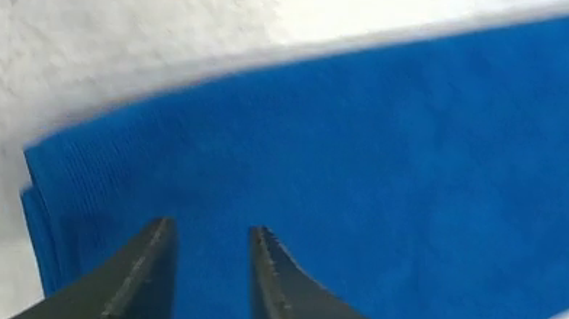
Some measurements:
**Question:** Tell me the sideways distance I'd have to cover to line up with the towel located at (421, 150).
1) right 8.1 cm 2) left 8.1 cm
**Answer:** 1

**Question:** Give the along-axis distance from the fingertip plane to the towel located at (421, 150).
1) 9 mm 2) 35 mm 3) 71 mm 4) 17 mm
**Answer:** 3

